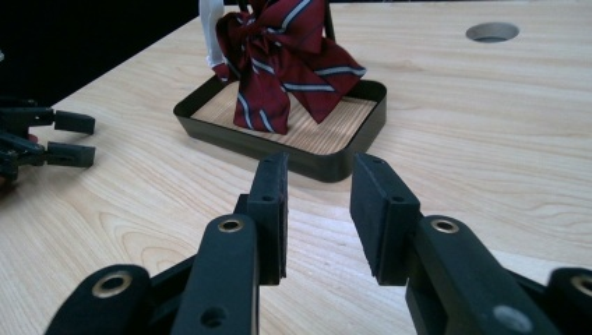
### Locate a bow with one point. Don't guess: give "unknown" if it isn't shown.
(279, 56)

